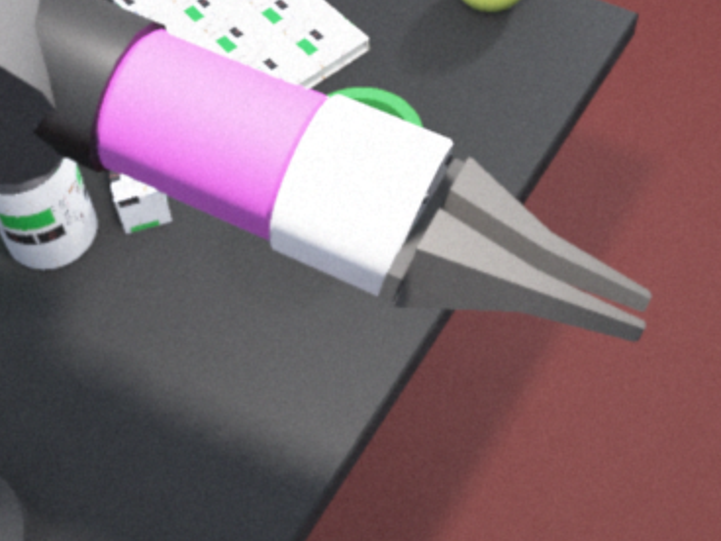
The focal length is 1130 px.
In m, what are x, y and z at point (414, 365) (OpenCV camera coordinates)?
(0.037, 0.068, 0.837)

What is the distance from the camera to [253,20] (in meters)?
0.982

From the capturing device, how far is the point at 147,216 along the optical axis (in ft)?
2.871

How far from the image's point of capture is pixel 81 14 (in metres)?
0.428

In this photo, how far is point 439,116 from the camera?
93.8 centimetres

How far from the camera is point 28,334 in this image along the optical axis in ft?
2.757

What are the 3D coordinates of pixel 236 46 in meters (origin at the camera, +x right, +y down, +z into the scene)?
(-0.108, -0.194, 0.967)

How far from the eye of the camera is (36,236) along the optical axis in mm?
825

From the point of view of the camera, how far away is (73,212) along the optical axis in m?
0.832

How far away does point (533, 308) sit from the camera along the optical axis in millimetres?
417
